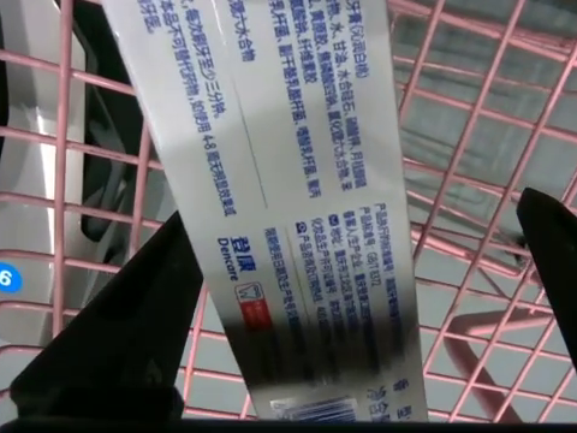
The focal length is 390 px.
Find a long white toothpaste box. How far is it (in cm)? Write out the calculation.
Pixel: (290, 241)
Opposite edges: (182, 219), (405, 195)
Size in pixels = sqrt((405 - 182)**2 + (219 - 195)**2) = 224 px
Actual size ~ 4.2 cm
Depth = focal length * actual size / size in pixels = 390 * 4.2 / 224 = 7.3 cm
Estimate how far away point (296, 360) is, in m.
0.089
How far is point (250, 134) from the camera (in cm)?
6.7
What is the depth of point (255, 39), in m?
0.060
